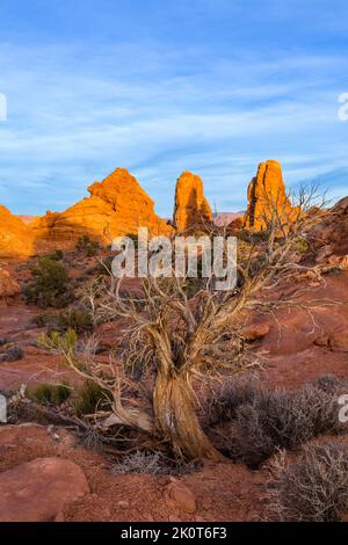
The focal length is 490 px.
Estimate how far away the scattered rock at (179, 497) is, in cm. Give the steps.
Opposite edges: (164, 487), (196, 505)
Real size: about 31.6 cm
Size in pixels = sqrt((196 - 164)^2 + (505 - 487)^2) = 37 px
Distance = focal length * real size / size in pixels = 490 * 31.6 / 37 = 418.5 cm
